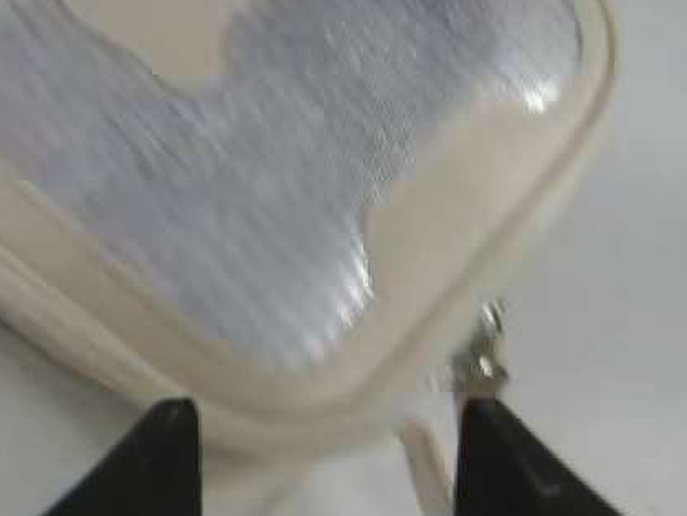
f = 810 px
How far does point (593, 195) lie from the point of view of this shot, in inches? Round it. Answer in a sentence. The camera sees point (593, 195) at a depth of 15 in.
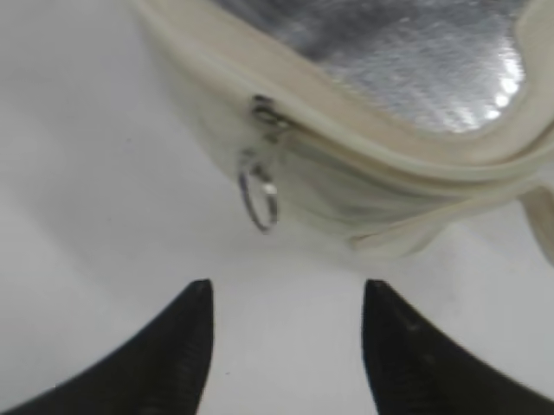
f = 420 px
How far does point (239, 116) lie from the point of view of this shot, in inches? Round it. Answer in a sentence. The camera sees point (239, 116) at a depth of 5 in.
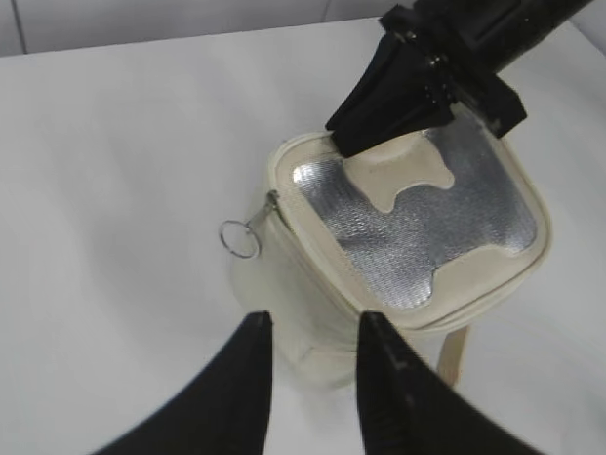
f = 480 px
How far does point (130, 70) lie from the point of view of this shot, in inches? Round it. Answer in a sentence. The camera sees point (130, 70) at a depth of 18 in.
